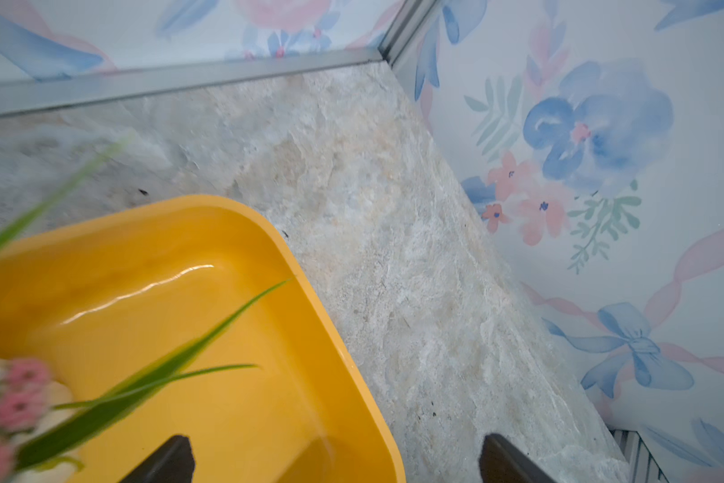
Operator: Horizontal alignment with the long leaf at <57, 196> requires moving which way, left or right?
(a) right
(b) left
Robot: b
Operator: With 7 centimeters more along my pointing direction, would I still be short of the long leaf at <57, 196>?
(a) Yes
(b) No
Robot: a
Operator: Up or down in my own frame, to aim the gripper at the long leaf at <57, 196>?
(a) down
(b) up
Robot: b
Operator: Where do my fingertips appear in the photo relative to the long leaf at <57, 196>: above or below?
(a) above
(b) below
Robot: b
